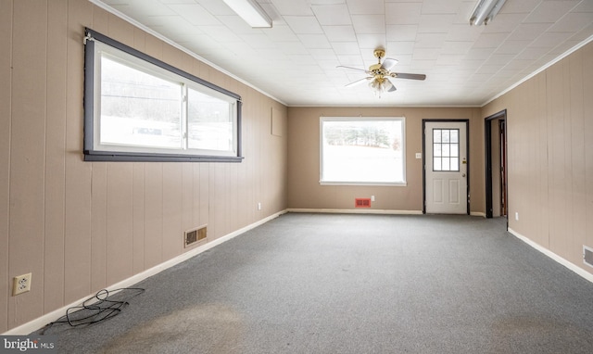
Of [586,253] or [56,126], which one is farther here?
[586,253]

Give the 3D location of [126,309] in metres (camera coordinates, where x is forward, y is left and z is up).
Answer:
(2.46, 1.28, -1.00)

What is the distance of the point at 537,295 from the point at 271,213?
4.71 m

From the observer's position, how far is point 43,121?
2201 millimetres

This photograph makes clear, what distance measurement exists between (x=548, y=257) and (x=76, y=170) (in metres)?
5.00

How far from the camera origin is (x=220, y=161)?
4.52 meters

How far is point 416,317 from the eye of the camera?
229 centimetres

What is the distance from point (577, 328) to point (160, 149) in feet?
12.1

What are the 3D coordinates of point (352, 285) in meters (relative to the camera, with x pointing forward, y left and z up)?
(2.91, -0.50, -0.97)

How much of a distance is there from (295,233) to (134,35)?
11.4ft

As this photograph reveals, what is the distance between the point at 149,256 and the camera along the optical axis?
3221mm

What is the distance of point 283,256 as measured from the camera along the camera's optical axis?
3904mm

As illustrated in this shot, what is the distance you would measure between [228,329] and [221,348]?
0.23 meters

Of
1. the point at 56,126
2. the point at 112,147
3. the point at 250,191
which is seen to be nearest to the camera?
the point at 56,126

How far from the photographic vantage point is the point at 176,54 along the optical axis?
3.64 meters

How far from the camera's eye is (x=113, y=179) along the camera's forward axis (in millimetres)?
2777

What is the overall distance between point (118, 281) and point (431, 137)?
260 inches

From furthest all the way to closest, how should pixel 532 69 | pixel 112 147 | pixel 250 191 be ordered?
pixel 250 191 > pixel 532 69 > pixel 112 147

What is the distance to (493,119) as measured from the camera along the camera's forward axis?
260 inches

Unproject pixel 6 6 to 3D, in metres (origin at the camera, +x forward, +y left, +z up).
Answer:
(1.96, 1.74, 1.03)

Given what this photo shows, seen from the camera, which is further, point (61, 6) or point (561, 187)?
point (561, 187)

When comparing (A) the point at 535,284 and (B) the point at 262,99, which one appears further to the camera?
(B) the point at 262,99

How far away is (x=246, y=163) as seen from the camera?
5.39m
